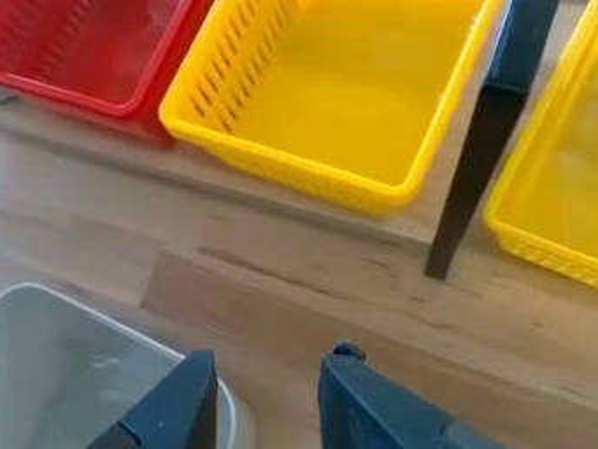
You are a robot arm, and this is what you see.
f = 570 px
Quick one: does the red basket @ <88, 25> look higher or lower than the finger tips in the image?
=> In the image, the red basket @ <88, 25> appears higher than the finger tips.
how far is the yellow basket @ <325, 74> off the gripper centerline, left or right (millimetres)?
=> Something like 45 millimetres right.
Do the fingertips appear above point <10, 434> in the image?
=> Yes.
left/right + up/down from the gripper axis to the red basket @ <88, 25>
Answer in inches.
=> It's 3.6 inches left and 3.0 inches up.
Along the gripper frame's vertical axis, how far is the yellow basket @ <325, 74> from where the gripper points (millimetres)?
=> You'd move 50 millimetres up.
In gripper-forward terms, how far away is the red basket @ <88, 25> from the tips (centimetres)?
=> 28.4 centimetres from the fingertips.
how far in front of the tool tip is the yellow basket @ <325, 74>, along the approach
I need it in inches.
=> Approx. 8.8 inches.
